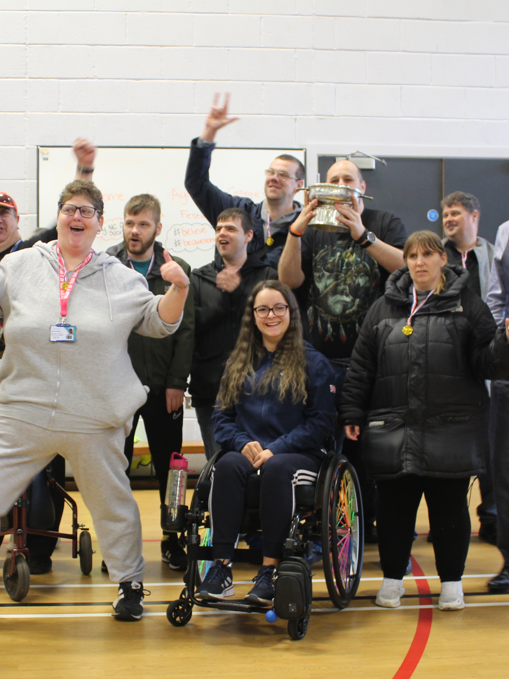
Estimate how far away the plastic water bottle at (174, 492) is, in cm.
259.0
